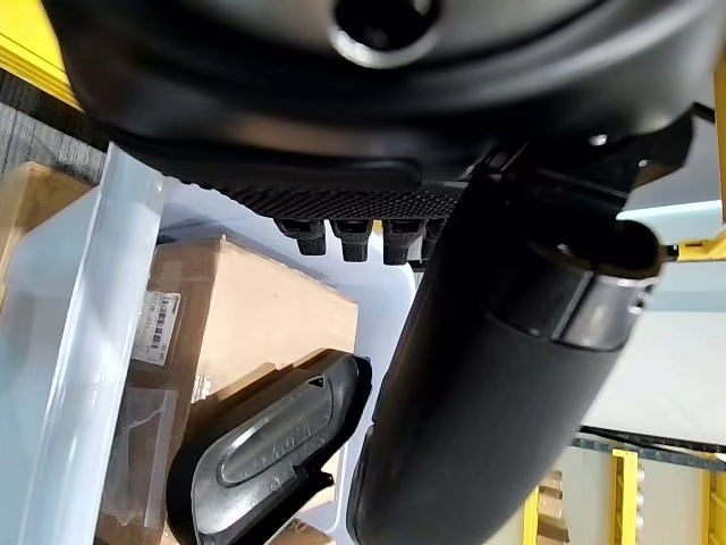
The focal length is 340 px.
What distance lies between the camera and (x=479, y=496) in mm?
69

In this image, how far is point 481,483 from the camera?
68 mm

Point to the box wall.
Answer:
(96, 295)

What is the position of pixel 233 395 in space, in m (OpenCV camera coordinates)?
(-0.140, 0.105, 0.332)

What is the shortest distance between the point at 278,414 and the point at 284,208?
0.31 metres

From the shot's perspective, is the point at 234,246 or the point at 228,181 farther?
the point at 234,246

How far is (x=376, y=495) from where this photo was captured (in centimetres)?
7.8

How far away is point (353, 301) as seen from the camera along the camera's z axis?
501mm

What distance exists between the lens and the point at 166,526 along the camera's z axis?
27.3 cm

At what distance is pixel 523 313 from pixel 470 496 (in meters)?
0.04

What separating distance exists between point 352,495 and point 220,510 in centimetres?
27.6

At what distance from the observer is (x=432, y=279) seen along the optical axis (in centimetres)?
6.5

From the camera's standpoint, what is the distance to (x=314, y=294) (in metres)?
0.44

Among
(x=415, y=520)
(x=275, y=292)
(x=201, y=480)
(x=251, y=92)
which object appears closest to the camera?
(x=251, y=92)

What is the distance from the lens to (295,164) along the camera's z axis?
0.198 feet

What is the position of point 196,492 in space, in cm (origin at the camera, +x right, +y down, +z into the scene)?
(-14.5, 16.4, 27.6)

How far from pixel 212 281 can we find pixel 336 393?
0.21 m

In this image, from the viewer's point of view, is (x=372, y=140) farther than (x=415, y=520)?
No
